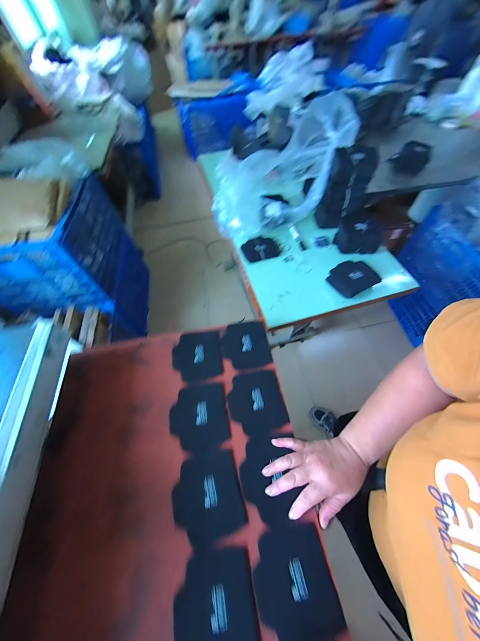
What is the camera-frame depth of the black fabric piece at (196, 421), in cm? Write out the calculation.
Edges: (199, 384), (199, 452)
Real span across the view ≈ 14.2 cm
Apparent span = 452 - 384 = 68 px
Focal length ≈ 210 px
Depth = focal length × real span / apparent span = 210 × 14.2 / 68 = 43.9 cm
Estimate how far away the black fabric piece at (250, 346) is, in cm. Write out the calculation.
Edges: (220, 346), (269, 346)
Real span across the view ≈ 12.2 cm
Apparent span = 269 - 220 = 49 px
Depth = focal length × real span / apparent span = 210 × 12.2 / 49 = 52.3 cm
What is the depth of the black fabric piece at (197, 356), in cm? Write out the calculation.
Edges: (197, 332), (197, 381)
Real span across the view ≈ 11.9 cm
Apparent span = 381 - 332 = 49 px
Depth = focal length × real span / apparent span = 210 × 11.9 / 49 = 51.0 cm
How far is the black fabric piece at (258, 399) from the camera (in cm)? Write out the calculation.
Edges: (246, 373), (265, 432)
Real span across the view ≈ 13.3 cm
Apparent span = √((265 - 246)² + (432 - 373)²) = 62 px
Depth = focal length × real span / apparent span = 210 × 13.3 / 62 = 45.0 cm
